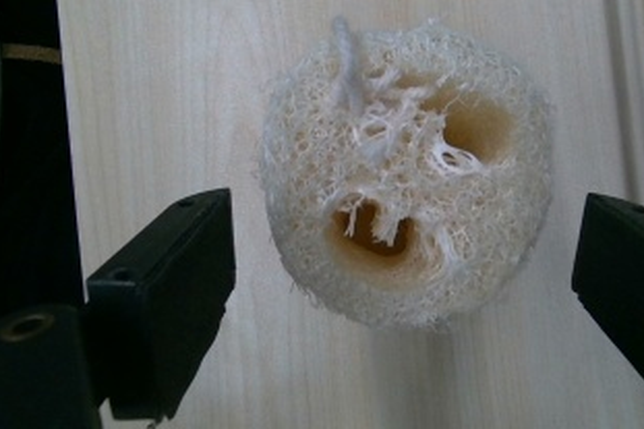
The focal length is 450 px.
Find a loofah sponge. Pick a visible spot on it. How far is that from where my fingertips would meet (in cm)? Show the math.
Where the fingertips would meet: at (395, 206), depth ~ 11.2 cm
Loofah sponge: at (404, 160), depth ~ 8.8 cm
Ahead = object depth - fingertip depth = 8.8 - 11.2 = -2.4 cm
Right of the fingertips ~ 0.0 cm
Down from the fingertips ~ -1.0 cm
Distance = sqrt(ahead**2 + right**2 + down**2) = sqrt((-2.4)**2 + 0.0**2 + (-1.0)**2) = 2.6 cm
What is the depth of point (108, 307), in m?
0.063
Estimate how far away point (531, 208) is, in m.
0.091
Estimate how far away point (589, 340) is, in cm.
16.1
